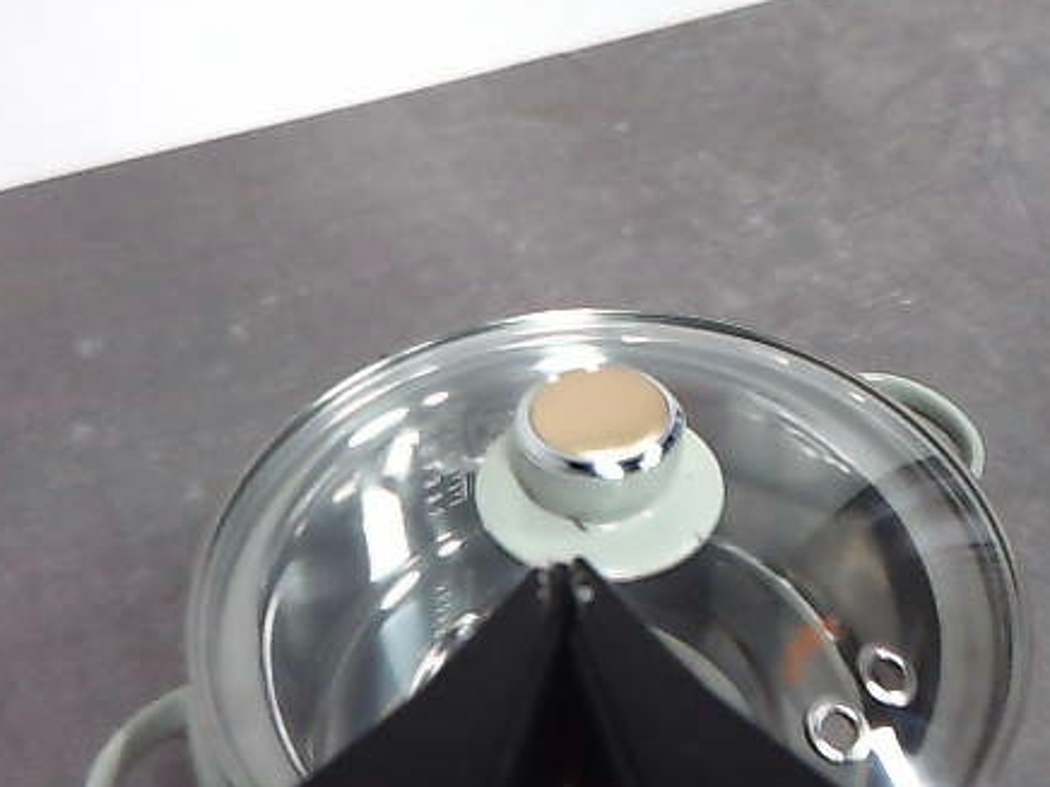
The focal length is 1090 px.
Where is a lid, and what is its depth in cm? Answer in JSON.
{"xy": [793, 530], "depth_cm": 39.3}
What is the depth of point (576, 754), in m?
0.109
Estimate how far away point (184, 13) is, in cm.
73.2
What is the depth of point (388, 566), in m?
0.393
